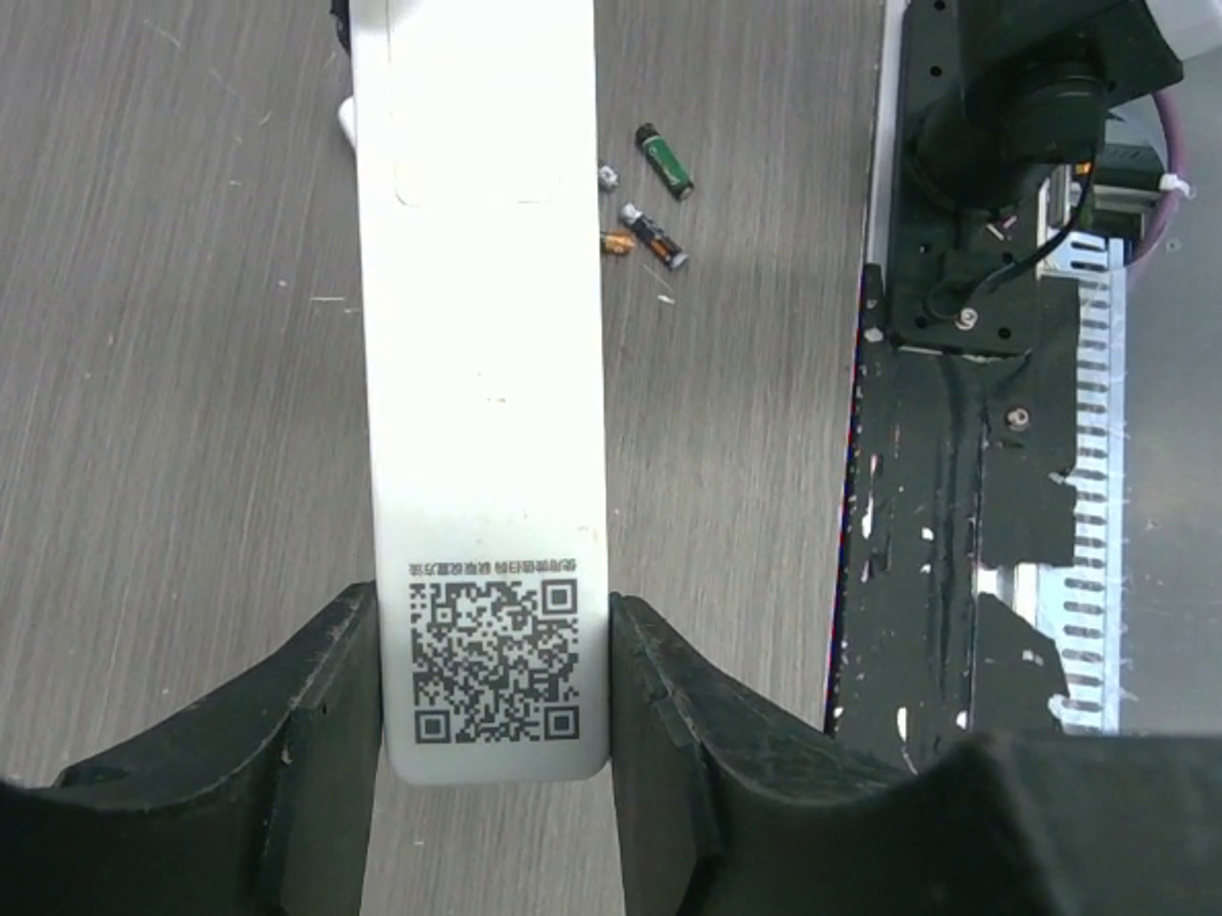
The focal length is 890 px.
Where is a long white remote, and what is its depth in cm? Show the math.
Location: (473, 70)
Edges: (368, 393), (600, 386)
Apparent size = √((600 - 368)² + (393 - 386)²) = 232 px
Real size ≈ 3.4 cm
Depth = focal length × real size / apparent size = 890 × 3.4 / 232 = 13.0 cm
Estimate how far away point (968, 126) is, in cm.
39.8
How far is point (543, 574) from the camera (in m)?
0.133
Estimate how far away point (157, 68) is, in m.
0.481
